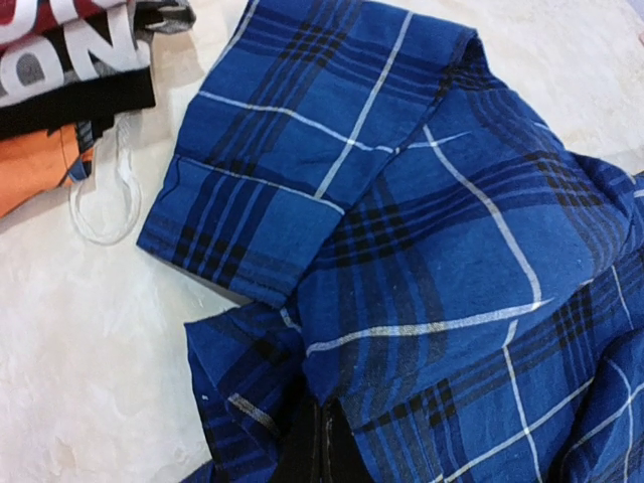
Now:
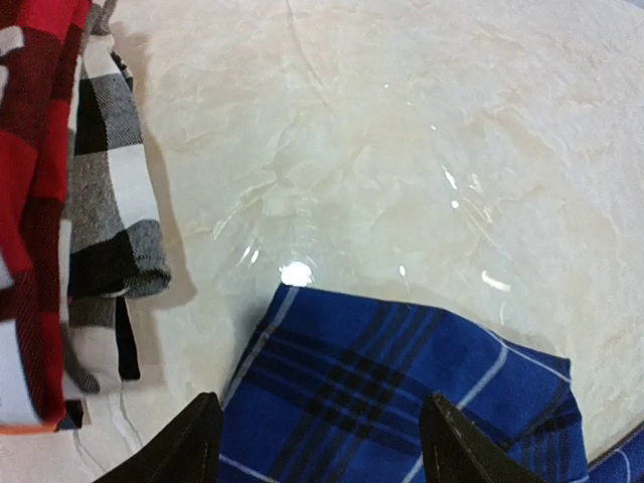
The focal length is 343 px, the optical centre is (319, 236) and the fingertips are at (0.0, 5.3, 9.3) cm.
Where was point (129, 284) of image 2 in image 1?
[167, 19]
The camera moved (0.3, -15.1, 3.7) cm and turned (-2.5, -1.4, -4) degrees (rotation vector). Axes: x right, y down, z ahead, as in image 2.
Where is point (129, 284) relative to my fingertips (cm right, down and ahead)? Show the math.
Match in image 1: (167, 19)
Lens distortion: too large to triangulate
Depth by eye ≈ 11.1 cm
Right of the camera ≈ -6.9 cm
Down from the camera ≈ 1.7 cm
Offset = (right, down, depth) - fingertips = (-6.9, 1.7, 11.1) - (0.0, 5.3, 9.3) = (-6.9, -3.6, 1.8) cm
Would closing now pinch that exact spot? no
